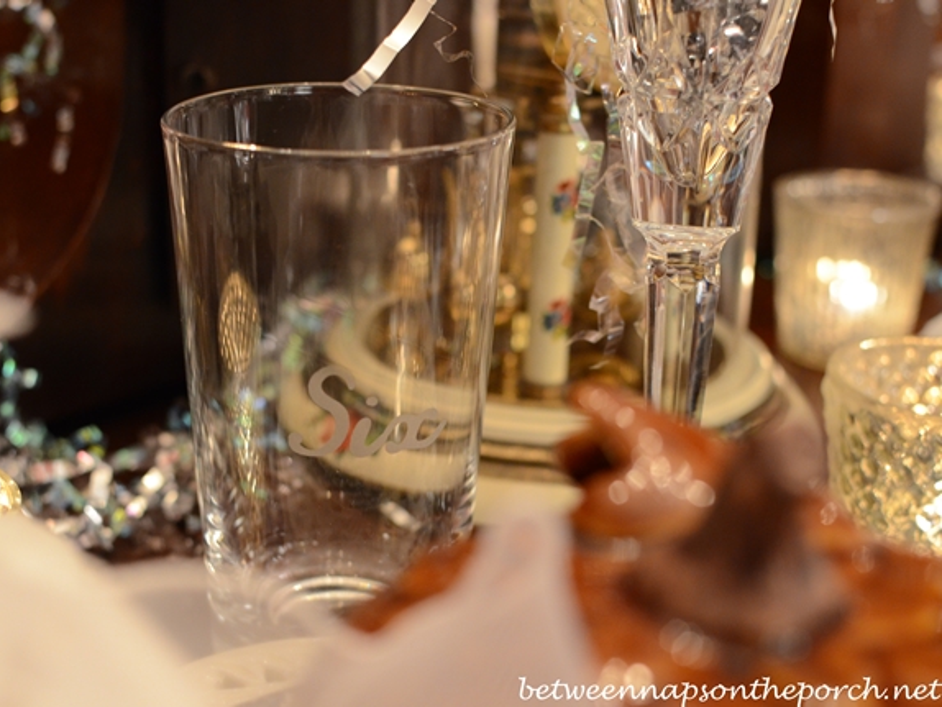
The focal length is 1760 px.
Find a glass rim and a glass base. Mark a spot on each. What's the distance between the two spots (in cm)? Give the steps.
Glass rim: at (342, 151), depth ≈ 40.7 cm
Glass base: at (281, 606), depth ≈ 43.5 cm
Gap in the image plane ≈ 11.0 cm
Depth gap = 43.5 - 40.7 = 2.8 cm
Straight-line distance = √(gap in the image plane² + depth gap²) = √(11.0² + 2.8²) = 11.4 cm
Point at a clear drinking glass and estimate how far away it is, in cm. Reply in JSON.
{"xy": [335, 332], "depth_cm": 42.4}
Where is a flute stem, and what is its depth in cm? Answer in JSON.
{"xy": [680, 327], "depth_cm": 46.4}
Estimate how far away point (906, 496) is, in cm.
46.6
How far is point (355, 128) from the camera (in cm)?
46.0
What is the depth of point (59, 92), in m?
0.592
